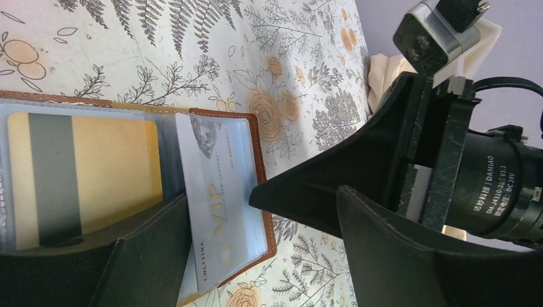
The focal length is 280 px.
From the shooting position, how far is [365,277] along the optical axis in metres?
0.11

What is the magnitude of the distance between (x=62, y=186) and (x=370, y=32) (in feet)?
1.98

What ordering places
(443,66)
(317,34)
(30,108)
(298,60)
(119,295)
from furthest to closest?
(317,34) > (298,60) > (443,66) > (30,108) > (119,295)

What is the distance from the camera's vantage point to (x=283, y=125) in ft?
0.81

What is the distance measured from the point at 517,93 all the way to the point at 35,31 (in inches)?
24.21

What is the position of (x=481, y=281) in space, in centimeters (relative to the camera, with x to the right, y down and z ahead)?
(3.8, 2.3, 5.0)

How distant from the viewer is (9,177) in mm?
85

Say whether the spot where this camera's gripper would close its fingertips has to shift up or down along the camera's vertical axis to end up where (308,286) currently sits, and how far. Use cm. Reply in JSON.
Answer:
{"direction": "down", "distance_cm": 9.0}

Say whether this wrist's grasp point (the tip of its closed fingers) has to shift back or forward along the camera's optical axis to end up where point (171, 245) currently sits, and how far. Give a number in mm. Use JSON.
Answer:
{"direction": "back", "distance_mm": 41}

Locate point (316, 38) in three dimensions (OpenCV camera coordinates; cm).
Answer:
(5.4, -14.7, 34.1)

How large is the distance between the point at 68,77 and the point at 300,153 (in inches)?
7.31

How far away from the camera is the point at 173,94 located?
6.36 inches

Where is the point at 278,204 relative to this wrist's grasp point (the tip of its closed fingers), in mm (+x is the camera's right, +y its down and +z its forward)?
(5, 12, 23)

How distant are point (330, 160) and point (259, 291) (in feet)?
0.33

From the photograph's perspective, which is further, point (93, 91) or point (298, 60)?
point (298, 60)

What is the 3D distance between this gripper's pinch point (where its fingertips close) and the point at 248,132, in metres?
0.06

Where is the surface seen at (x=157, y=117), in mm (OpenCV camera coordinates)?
(-59, -20, 142)

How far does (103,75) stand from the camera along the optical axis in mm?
132

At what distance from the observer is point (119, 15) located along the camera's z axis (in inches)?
5.67

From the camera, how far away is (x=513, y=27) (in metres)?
0.45

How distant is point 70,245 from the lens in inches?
2.80

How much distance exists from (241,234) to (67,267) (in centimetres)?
11.7

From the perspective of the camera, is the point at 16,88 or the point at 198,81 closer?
the point at 16,88

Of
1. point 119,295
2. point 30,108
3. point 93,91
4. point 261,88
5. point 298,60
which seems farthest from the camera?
point 298,60

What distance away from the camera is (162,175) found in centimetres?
13.3

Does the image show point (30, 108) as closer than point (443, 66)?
Yes

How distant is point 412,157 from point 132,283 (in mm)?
137
